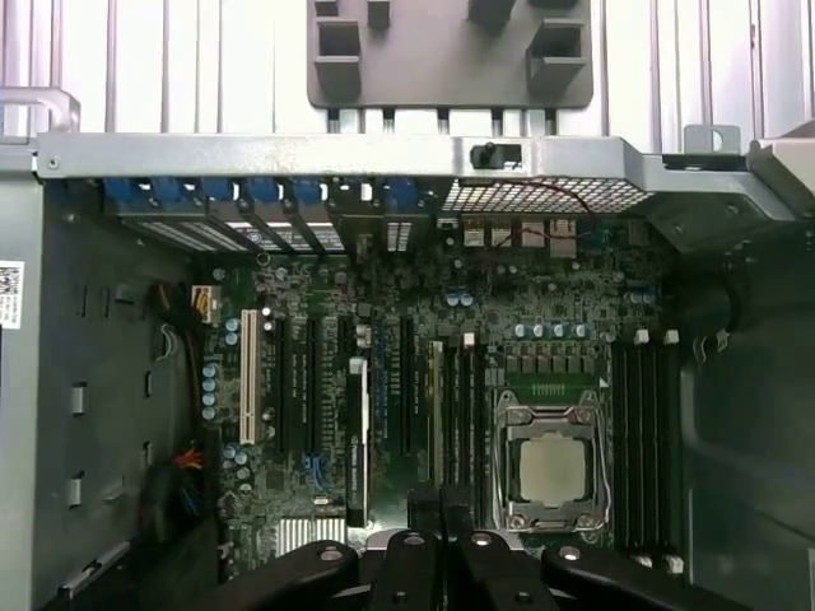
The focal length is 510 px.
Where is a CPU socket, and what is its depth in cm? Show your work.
Position in the image: (550, 477)
Edge pixels: (551, 406), (551, 530)
Apparent size = 530 − 406 = 124 px
Physical size ≈ 8.1 cm
Depth = focal length × physical size / apparent size = 510 × 8.1 / 124 = 33.3 cm
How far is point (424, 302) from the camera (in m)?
0.34
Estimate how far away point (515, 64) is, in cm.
36.3
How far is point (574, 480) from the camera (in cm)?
33.2
